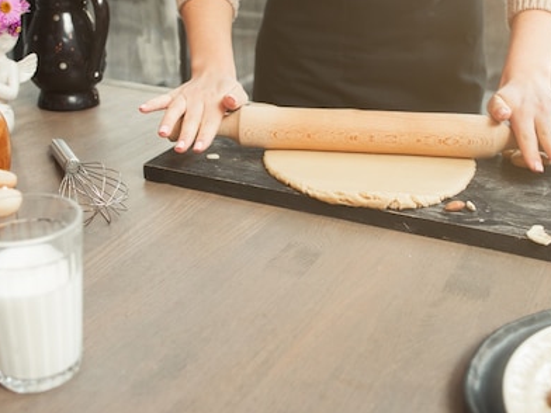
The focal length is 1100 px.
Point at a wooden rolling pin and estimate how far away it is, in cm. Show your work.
Location: (367, 131)
Endpoints: (221, 125), (513, 139)
Span in pixels = sqrt((513 - 221)^2 + (139 - 125)^2) = 292 px
True span ≈ 31.4 cm
Depth = focal length * true span / span in pixels = 1100 * 31.4 / 292 = 118.3 cm
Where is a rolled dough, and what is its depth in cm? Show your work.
Location: (370, 176)
Endpoints: (266, 167), (468, 181)
Span in pixels = sqrt((468 - 266)^2 + (181 - 167)^2) = 202 px
True span ≈ 21.0 cm
Depth = focal length * true span / span in pixels = 1100 * 21.0 / 202 = 114.4 cm
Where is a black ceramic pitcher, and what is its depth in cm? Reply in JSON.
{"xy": [68, 40], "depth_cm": 141.3}
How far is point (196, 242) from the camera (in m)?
1.056
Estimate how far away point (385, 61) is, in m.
1.457
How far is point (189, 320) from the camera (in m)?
0.928
